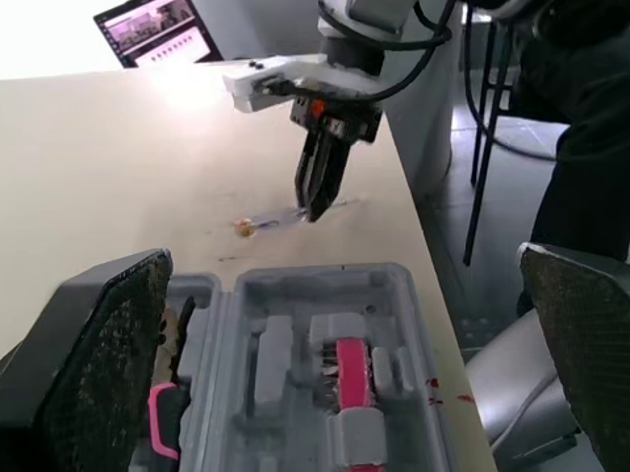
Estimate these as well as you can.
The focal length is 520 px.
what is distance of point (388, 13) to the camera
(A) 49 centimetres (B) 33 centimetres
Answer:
(B)
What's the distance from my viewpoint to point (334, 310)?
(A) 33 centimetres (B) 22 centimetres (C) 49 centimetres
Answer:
(A)
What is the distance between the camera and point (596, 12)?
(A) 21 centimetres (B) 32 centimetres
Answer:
(B)
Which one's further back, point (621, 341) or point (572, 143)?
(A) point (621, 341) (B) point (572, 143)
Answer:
(B)
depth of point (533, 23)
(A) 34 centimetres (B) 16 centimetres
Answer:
(A)
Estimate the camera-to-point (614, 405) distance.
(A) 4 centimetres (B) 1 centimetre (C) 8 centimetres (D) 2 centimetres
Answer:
(C)
